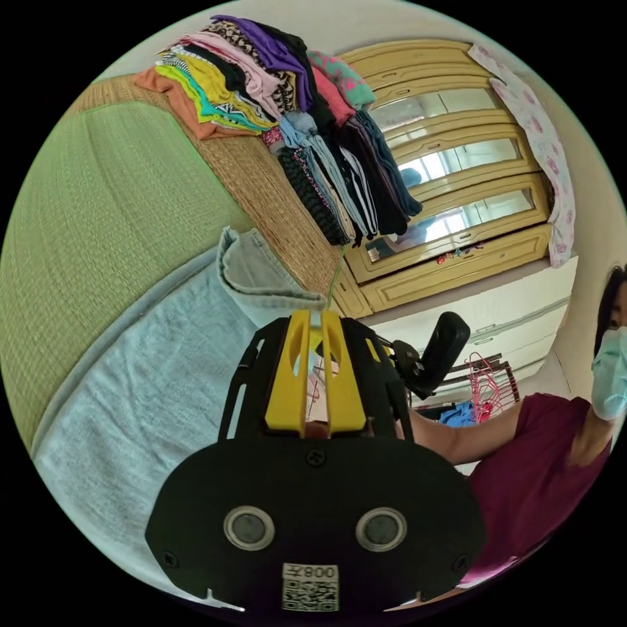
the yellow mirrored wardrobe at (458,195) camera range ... 125 centimeters
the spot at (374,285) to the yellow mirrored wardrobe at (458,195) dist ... 141 centimeters
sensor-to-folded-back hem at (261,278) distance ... 53 centimeters
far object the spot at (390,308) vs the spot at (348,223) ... the spot at (390,308)
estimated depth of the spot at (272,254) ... 60 centimeters
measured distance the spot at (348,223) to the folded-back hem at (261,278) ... 77 centimeters
